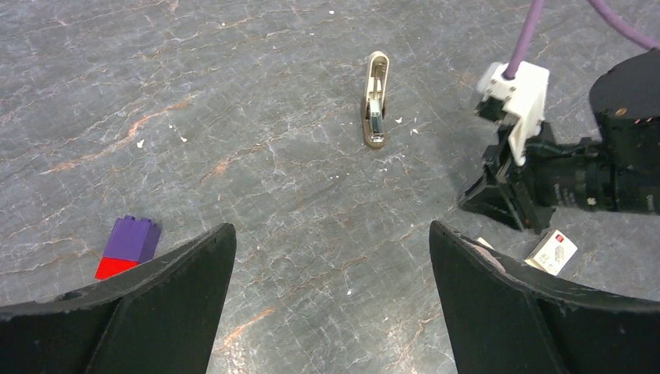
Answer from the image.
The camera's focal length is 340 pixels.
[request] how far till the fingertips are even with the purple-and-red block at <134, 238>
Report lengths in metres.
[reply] 0.084
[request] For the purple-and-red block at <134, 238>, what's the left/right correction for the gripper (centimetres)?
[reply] 18.6 left
